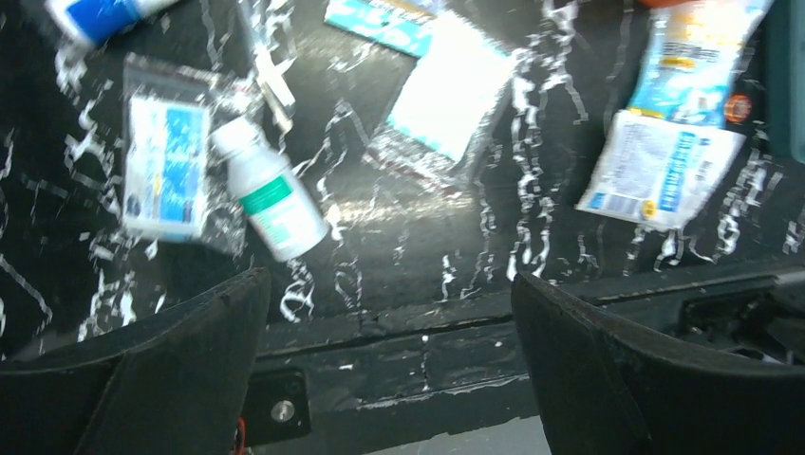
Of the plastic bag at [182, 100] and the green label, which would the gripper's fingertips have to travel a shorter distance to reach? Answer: green label
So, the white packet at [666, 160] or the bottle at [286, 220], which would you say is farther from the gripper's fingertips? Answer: white packet
